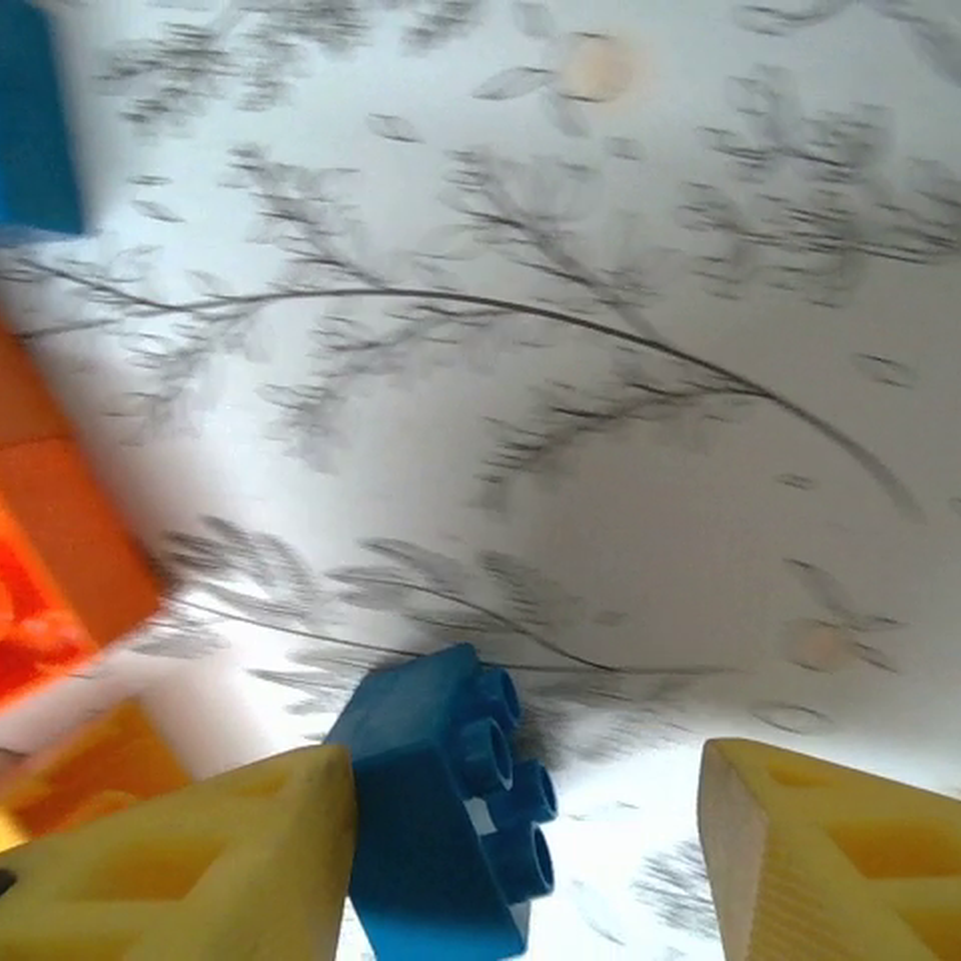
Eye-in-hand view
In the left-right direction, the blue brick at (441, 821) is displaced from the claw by 1.1 centimetres to the left.
